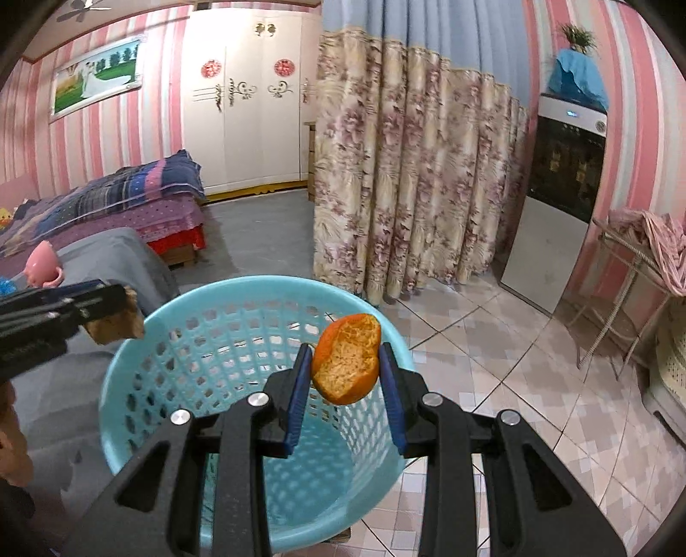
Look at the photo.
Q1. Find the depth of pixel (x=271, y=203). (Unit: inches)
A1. ~88.8 in

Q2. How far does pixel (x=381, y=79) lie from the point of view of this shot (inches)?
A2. ~22.8 in

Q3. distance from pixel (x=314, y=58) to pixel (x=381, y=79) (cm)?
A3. ~239.4 cm

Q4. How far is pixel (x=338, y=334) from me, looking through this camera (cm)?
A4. ~12.0 cm

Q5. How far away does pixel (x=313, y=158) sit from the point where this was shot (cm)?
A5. ~210.1 cm

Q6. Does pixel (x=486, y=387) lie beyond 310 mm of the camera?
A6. yes

